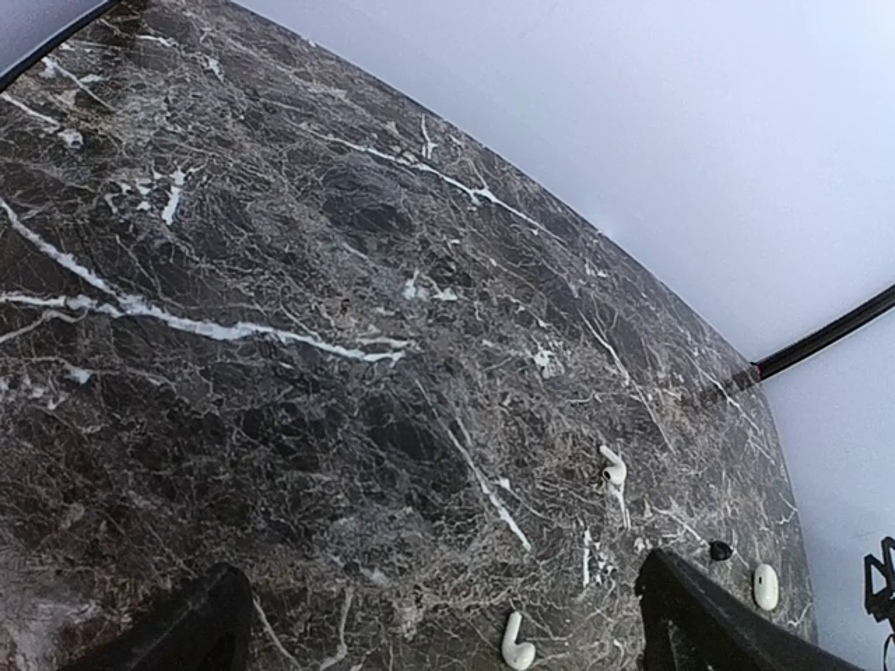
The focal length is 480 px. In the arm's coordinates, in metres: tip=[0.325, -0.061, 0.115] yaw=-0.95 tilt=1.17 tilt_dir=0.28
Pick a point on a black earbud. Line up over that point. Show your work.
Black earbud: pixel (718, 552)
Where the gripper would land: (279, 606)
Error right in the picture: about 0.409 m
Error up in the picture: about 0.043 m
Picture right, in the arm's axes = (cos(yaw), sin(yaw)) = (cos(-0.95), sin(-0.95)) = (0.582, -0.813)
Picture up, in the arm's axes = (-sin(yaw), cos(yaw)) = (0.813, 0.582)
Move = error right * picture right + error up * picture up = 0.409 * (0.582, -0.813) + 0.043 * (0.813, 0.582) = (0.273, -0.307) m
New position = tip + move = (0.325, -0.061) + (0.273, -0.307) = (0.598, -0.368) m
Length of the move = sqrt(0.273^2 + (-0.307)^2) = 0.411 m
Lined up already (within 0.02 m)? 0.411 >= 0.02, so no
